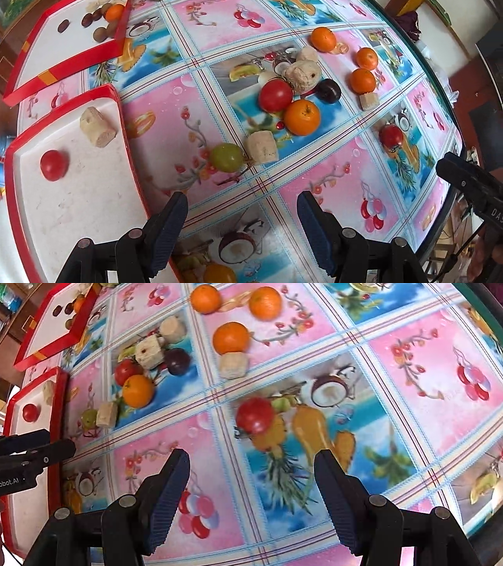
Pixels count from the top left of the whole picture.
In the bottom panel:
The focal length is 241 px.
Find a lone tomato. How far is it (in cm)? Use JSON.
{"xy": [254, 415], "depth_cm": 18.5}
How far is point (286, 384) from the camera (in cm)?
21.5
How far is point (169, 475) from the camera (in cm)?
9.1
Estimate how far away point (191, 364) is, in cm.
25.4
